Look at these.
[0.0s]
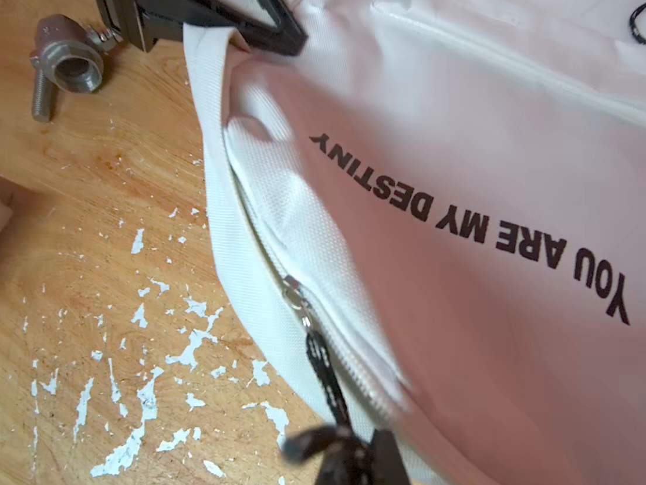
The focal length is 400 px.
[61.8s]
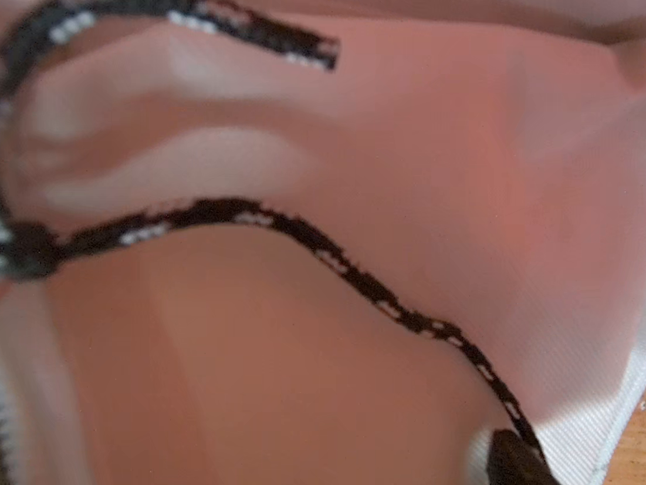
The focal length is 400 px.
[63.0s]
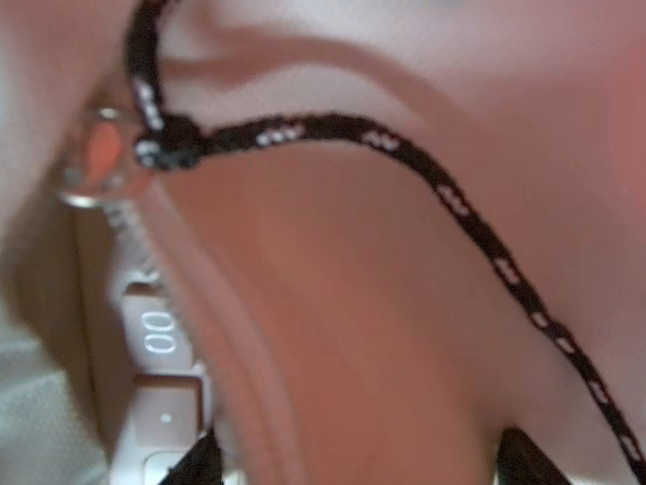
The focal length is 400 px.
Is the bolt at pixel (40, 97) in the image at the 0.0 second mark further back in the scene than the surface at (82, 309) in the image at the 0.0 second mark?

Yes.

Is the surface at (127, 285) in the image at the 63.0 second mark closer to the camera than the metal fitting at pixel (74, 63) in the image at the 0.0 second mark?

Yes.

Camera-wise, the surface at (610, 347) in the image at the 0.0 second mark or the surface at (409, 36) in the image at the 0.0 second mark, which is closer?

The surface at (610, 347) in the image at the 0.0 second mark.

